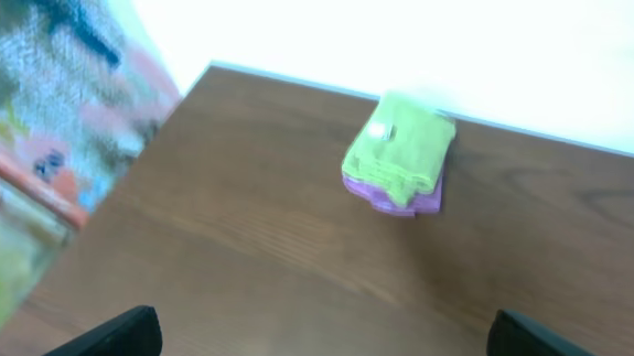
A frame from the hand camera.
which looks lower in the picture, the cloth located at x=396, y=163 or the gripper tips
The gripper tips.
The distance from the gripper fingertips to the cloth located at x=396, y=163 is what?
40.4 centimeters.
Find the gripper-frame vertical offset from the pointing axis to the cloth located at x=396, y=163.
Down by 9.6 centimeters.
